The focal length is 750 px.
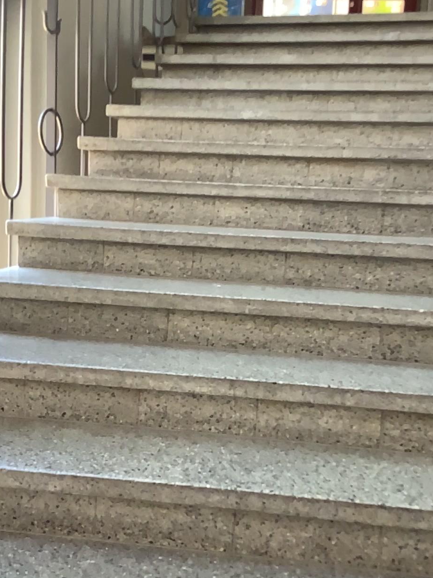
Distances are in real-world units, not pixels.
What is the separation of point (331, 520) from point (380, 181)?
59.1 inches

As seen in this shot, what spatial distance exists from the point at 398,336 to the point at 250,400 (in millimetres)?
502

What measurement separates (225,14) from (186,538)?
3804mm

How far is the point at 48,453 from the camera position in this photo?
174 cm

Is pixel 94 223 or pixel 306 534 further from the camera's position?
pixel 94 223

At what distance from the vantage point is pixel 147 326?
2211mm

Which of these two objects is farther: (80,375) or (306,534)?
(80,375)

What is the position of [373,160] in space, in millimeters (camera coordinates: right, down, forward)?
(605, -495, 2867)

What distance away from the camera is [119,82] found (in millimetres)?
3862

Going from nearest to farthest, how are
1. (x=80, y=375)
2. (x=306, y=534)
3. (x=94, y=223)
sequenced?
1. (x=306, y=534)
2. (x=80, y=375)
3. (x=94, y=223)

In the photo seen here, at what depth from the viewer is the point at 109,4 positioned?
349 centimetres

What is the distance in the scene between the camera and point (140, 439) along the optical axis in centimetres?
183

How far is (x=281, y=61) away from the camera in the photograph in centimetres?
383

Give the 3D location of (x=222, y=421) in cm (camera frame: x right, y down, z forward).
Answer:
(1, 33, 187)

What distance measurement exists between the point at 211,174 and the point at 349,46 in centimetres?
144

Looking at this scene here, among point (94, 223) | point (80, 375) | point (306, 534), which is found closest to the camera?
point (306, 534)

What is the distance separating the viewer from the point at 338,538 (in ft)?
5.15

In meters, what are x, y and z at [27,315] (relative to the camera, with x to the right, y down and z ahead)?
(-0.57, 0.08, 2.26)

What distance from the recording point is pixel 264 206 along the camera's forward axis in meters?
2.71

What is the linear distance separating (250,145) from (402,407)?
1.61m

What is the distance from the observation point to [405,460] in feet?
5.83

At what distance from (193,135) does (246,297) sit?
1256mm
